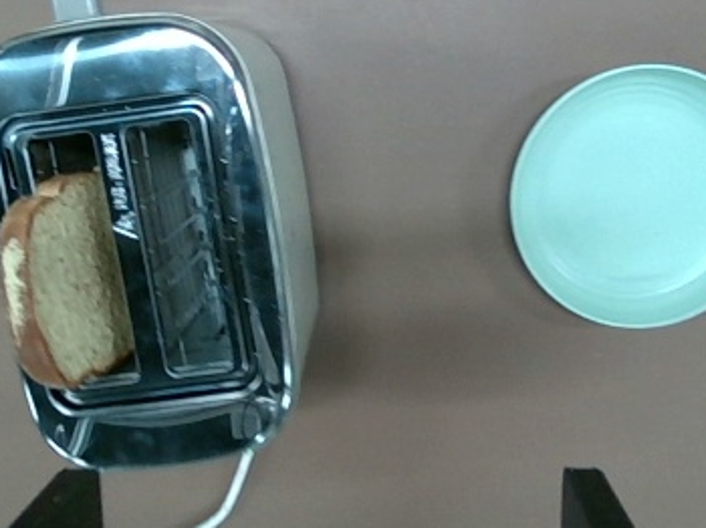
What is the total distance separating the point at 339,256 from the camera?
23.97 inches

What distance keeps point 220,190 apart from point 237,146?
0.025 meters

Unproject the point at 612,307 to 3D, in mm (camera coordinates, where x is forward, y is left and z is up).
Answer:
(598, -199, -33)

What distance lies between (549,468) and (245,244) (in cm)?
36.5

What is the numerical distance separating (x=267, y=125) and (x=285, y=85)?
0.126 m

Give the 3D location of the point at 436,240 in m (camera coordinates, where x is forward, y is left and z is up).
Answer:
(0.603, -0.065, 0.019)

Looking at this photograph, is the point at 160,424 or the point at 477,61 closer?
the point at 160,424

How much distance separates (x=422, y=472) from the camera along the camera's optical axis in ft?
2.149

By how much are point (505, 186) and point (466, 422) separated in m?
0.195

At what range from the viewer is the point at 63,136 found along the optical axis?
0.411m

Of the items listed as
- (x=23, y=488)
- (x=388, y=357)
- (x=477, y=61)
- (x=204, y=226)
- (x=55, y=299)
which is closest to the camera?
(x=55, y=299)

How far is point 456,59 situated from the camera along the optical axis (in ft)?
1.856

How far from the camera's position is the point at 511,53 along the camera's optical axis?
1.847 feet

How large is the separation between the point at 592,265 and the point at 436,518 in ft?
0.814

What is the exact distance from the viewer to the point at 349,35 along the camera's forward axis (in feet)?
1.848

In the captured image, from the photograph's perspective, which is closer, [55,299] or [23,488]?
[55,299]

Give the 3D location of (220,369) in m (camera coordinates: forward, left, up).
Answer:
(0.441, 0.072, -0.057)

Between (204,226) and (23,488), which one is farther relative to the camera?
(23,488)

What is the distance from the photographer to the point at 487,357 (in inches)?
24.69

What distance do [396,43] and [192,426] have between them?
0.994 feet

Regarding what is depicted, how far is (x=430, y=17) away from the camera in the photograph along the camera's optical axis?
55.8 cm

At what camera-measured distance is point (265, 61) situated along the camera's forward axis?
49.1cm

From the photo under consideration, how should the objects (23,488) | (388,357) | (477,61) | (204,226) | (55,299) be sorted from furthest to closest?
(23,488) → (388,357) → (477,61) → (204,226) → (55,299)
